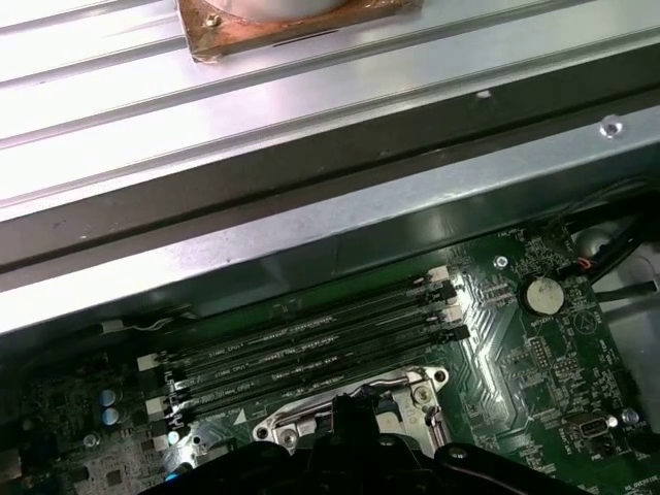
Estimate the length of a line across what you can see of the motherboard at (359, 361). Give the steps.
Physical size ≈ 28.6 cm
Opposite edges: (75, 361), (620, 361)
Apparent size = 620 - 75 = 545 px
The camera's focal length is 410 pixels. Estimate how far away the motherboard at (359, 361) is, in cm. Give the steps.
Distance = focal length * physical size / apparent size = 410 * 28.6 / 545 = 21.5 cm
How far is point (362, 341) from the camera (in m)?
0.212
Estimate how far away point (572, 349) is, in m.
0.215
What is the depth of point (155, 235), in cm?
7.0
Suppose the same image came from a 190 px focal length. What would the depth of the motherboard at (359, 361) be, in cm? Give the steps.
Distance = focal length * physical size / apparent size = 190 * 28.6 / 545 = 10.0 cm
